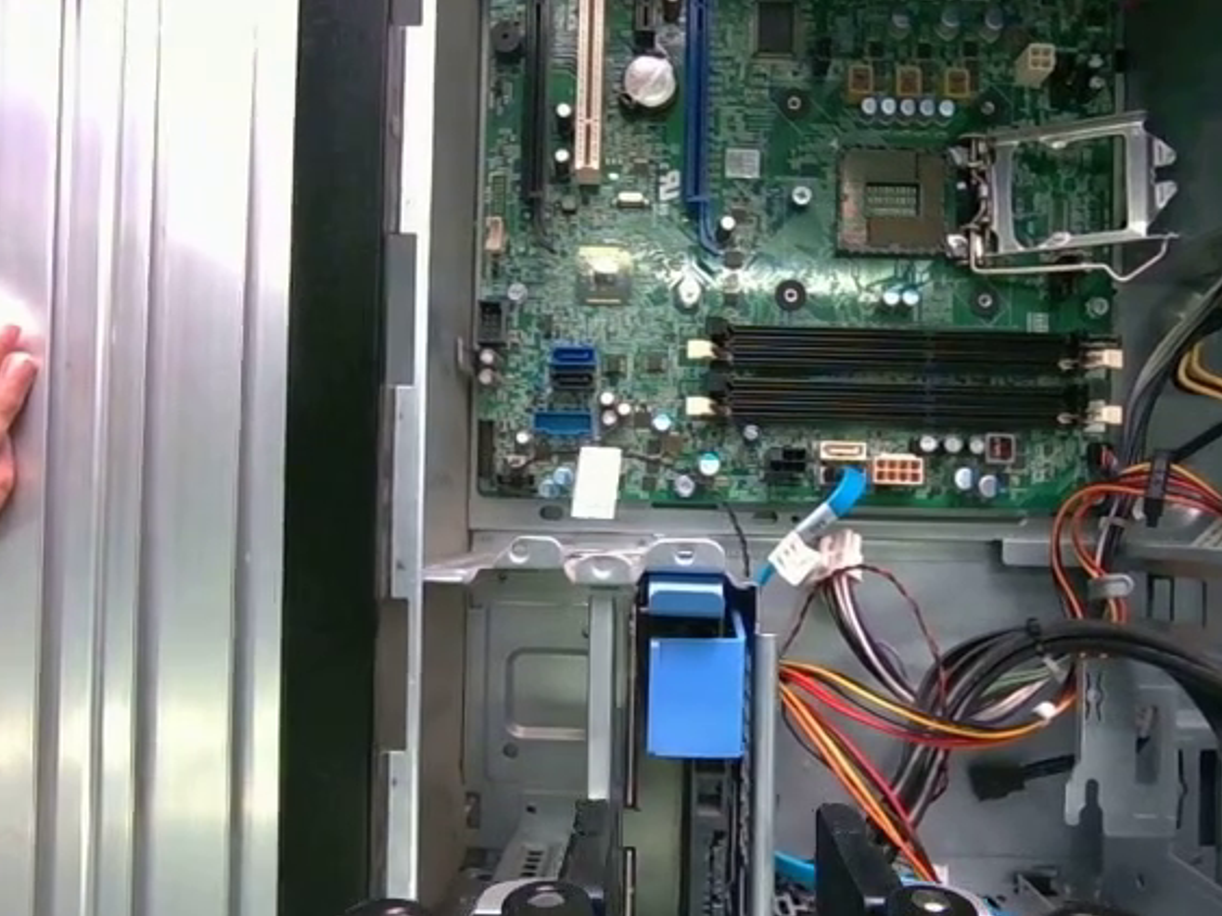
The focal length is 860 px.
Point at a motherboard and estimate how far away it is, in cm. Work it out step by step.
Location: (736, 294)
Edge pixels: (480, 234), (1071, 245)
Span in the image = sqrt((1071 - 480)**2 + (245 - 234)**2) = 591 px
True span ~ 22.1 cm
Depth = focal length * true span / span in the image = 860 * 22.1 / 591 = 32.2 cm
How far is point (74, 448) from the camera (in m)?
0.35
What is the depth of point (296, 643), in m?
0.17
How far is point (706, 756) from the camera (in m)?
0.19
